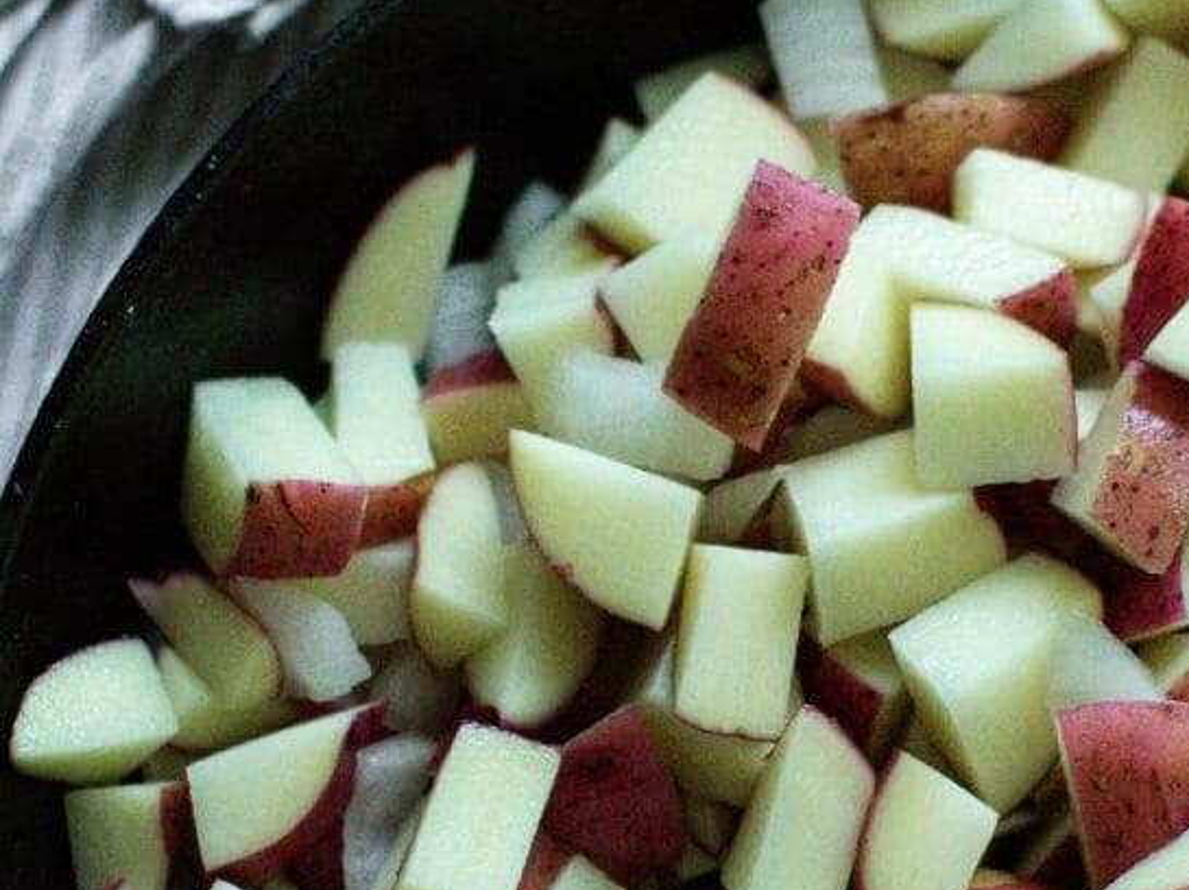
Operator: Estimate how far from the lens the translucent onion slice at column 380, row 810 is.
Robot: approx. 34.7 cm
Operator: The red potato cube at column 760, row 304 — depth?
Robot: approx. 32.8 cm
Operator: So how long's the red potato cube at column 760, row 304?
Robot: approx. 2.6 cm
